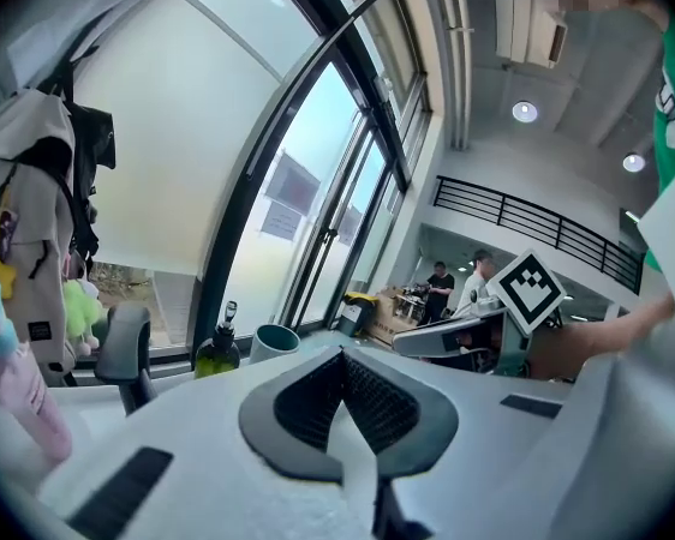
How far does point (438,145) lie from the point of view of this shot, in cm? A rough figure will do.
The camera is 293 cm from point (438,145).
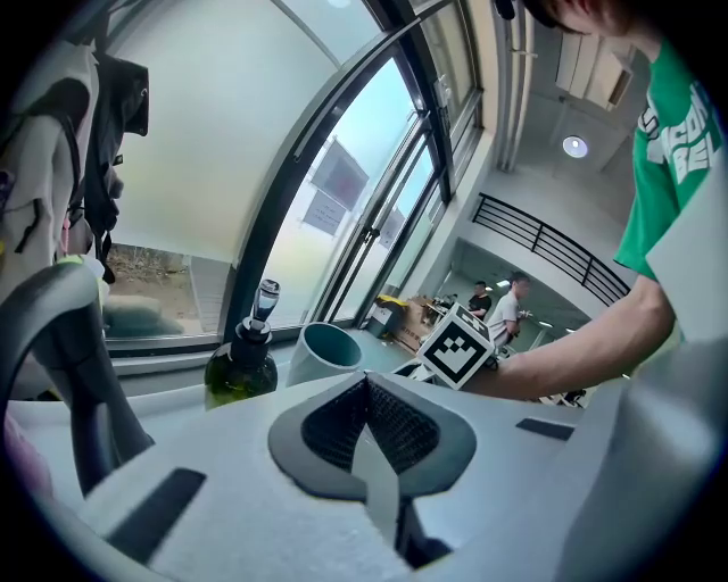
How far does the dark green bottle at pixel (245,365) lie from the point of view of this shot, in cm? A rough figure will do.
The camera is 10 cm from the dark green bottle at pixel (245,365).
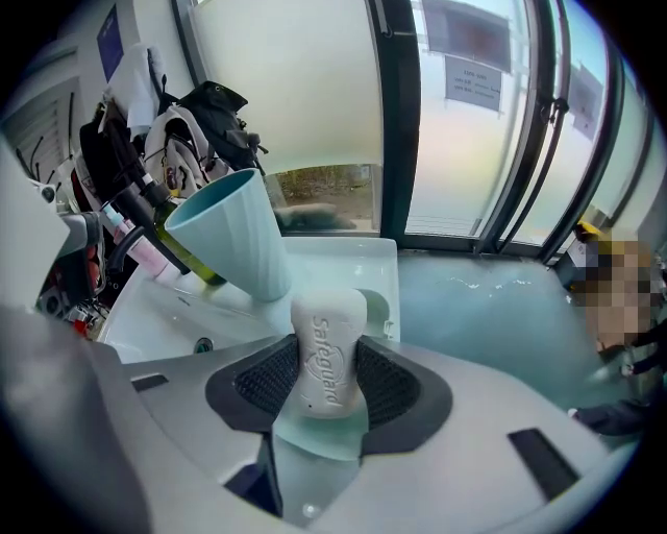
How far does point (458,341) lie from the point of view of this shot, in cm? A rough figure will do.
The camera is 70 cm from point (458,341).
